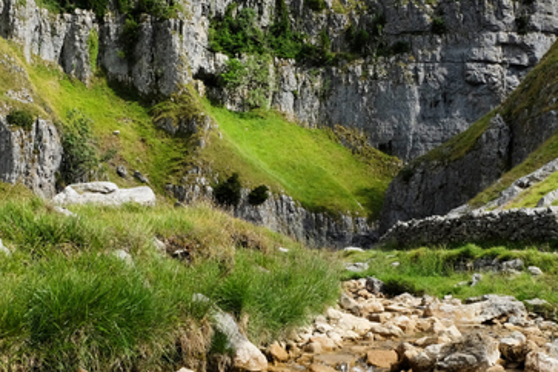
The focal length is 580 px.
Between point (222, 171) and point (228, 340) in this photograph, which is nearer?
point (228, 340)

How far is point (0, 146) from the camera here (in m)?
52.9

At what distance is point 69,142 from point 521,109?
4439 cm

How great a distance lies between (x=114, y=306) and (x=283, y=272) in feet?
17.8

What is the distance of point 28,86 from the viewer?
201 ft

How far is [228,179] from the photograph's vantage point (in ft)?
234

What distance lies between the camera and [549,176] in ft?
105

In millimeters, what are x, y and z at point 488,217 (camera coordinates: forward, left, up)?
(25754, -9237, -1390)

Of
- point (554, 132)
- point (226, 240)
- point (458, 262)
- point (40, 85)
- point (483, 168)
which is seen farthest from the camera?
point (40, 85)

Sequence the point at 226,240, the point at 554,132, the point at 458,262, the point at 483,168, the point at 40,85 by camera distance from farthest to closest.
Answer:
the point at 40,85, the point at 483,168, the point at 554,132, the point at 458,262, the point at 226,240

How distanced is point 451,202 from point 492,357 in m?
56.3

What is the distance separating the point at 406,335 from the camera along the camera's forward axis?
1148cm

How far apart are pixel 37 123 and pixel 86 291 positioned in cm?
5446

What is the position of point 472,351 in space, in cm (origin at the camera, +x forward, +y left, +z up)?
(805, -267, -228)

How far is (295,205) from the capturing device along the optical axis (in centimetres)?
7662

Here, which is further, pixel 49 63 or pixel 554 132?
pixel 49 63

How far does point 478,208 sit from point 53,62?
63.6 m

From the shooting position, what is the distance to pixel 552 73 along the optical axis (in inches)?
1887

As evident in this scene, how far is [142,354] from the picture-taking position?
7.15m

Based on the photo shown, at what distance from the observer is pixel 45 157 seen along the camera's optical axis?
56.8 m

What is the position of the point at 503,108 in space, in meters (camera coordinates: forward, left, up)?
(55.62, -21.46, 7.43)

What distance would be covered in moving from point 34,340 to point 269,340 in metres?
4.30

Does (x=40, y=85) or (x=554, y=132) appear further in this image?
(x=40, y=85)
